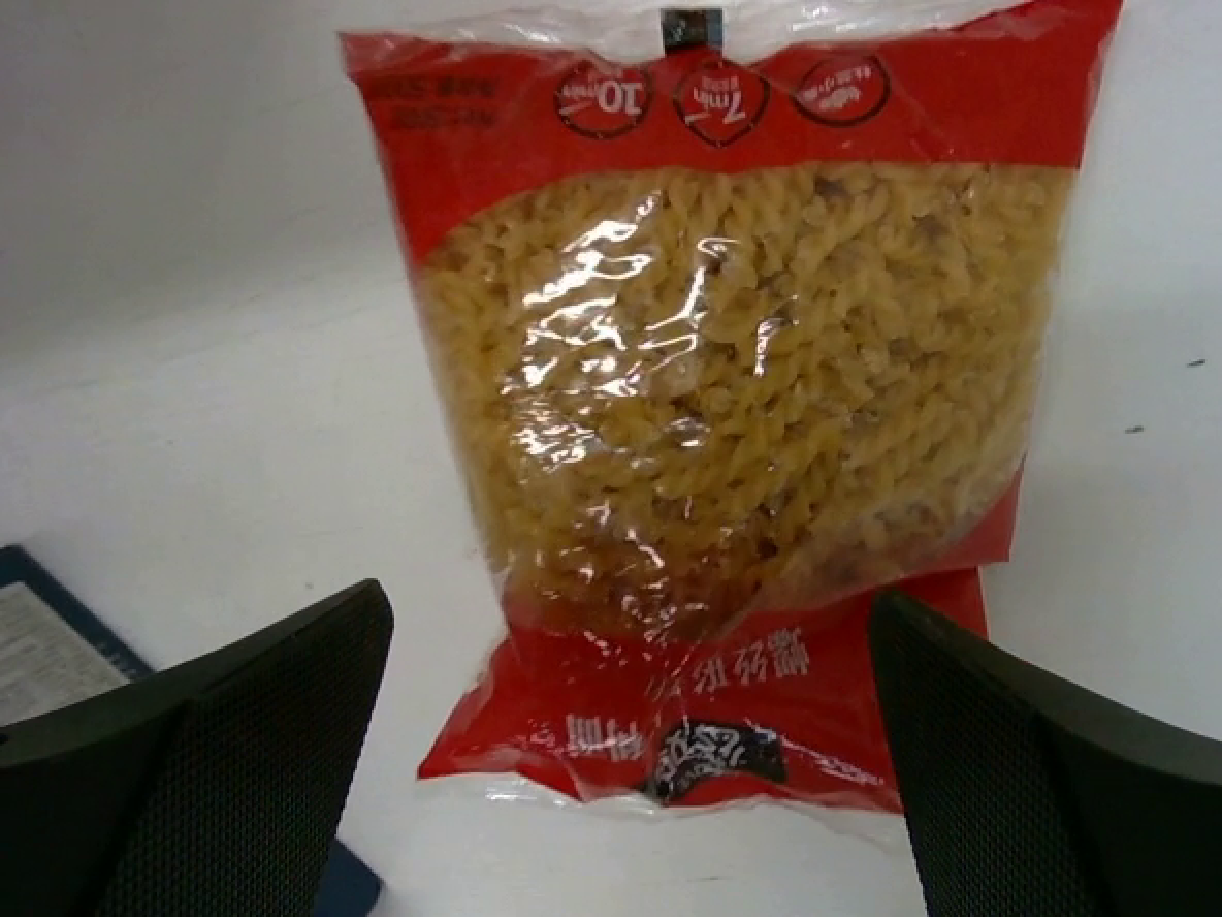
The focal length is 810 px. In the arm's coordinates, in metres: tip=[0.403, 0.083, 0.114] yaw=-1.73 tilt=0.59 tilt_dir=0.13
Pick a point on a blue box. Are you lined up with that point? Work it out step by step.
Blue box: at (62, 641)
Going straight down, the gripper lands at: (672, 517)
Offset right in the picture ≈ -0.230 m
Offset up in the picture ≈ -0.076 m
Picture right, in the arm's axes = (cos(yaw), sin(yaw)) = (cos(-1.73), sin(-1.73)) = (-0.159, -0.987)
Picture up, in the arm's axes = (-sin(yaw), cos(yaw)) = (0.987, -0.159)
Move = offset right × picture right + offset up × picture up = -0.230 × (-0.159, -0.987) + (-0.076) × (0.987, -0.159) = (-0.038, 0.239) m
New position = tip + move = (0.403, 0.083) + (-0.038, 0.239) = (0.365, 0.322) m
Length of the move = √((-0.038)² + 0.239²) = 0.242 m
Lined up (within 0.02 m)? 0.242 ≥ 0.02, so no
